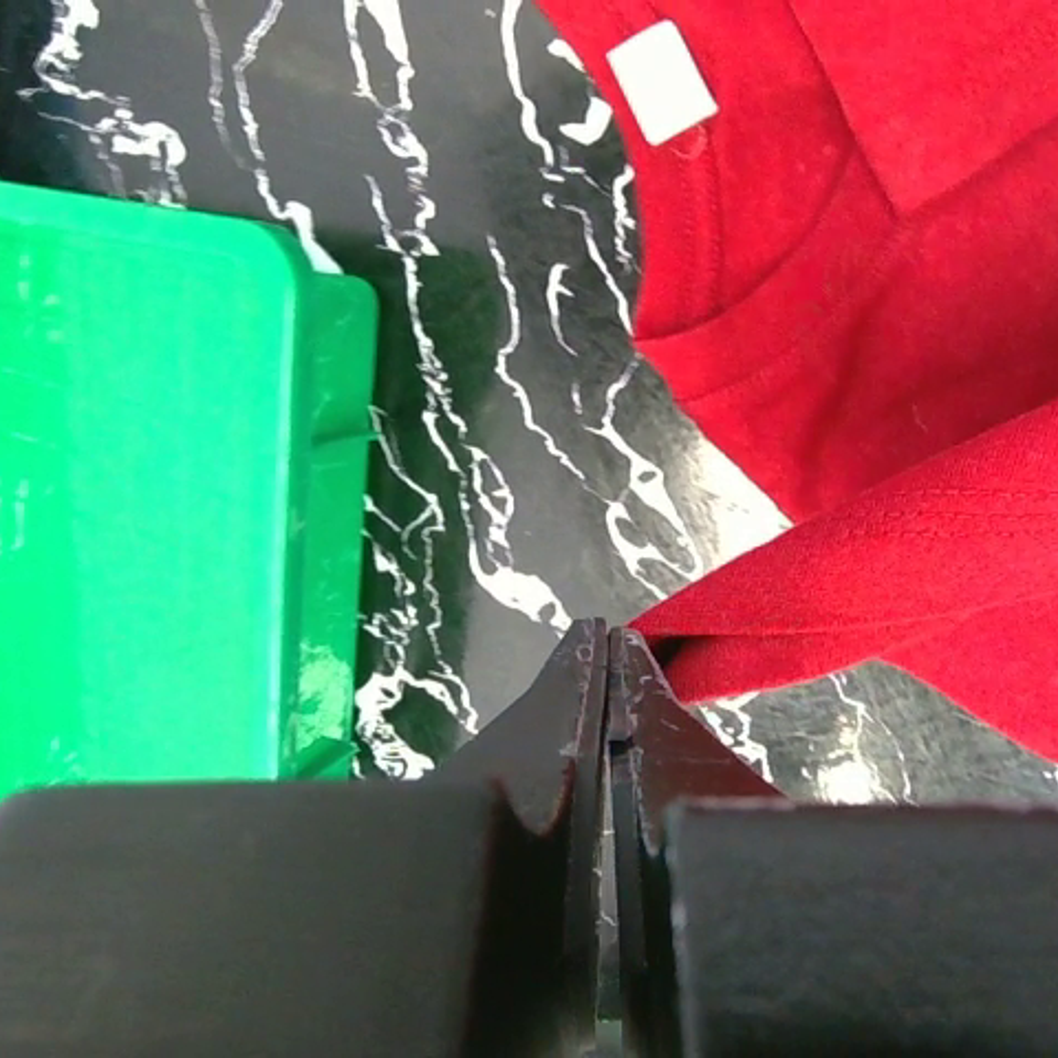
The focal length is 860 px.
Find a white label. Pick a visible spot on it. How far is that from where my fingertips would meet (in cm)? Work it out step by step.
Where the fingertips would meet: at (611, 649), depth ~ 14.9 cm
White label: at (664, 84), depth ~ 24.1 cm
Ahead = object depth - fingertip depth = 24.1 - 14.9 = 9.2 cm
Right of the fingertips ~ 1.4 cm
Down from the fingertips ~ -14.7 cm
Total distance = sqrt(ahead**2 + right**2 + down**2) = sqrt(9.2**2 + 1.4**2 + (-14.7)**2) = 17.4 cm
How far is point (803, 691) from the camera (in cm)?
27.4
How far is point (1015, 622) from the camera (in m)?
0.230
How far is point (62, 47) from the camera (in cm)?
31.0
